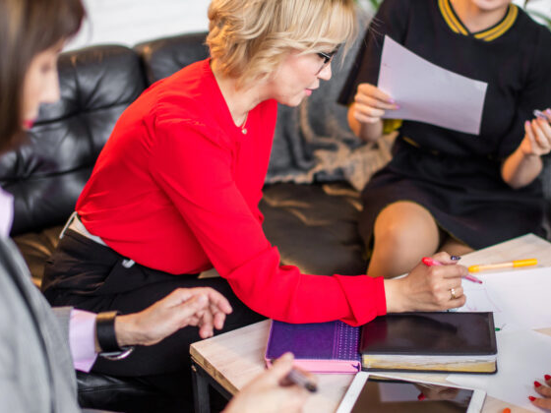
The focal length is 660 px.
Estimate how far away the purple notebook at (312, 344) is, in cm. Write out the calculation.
Endpoints: (266, 347), (359, 347)
True size: about 16.1 cm
Size in pixels = 359 - 266 = 93 px
Distance from the camera = focal length * true size / size in pixels = 660 * 16.1 / 93 = 114.3 cm
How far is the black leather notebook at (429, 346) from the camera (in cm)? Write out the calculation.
Endpoints: (359, 342), (496, 342)
True size: about 23.1 cm
Size in pixels = 496 - 359 = 137 px
Distance from the camera = focal length * true size / size in pixels = 660 * 23.1 / 137 = 111.3 cm
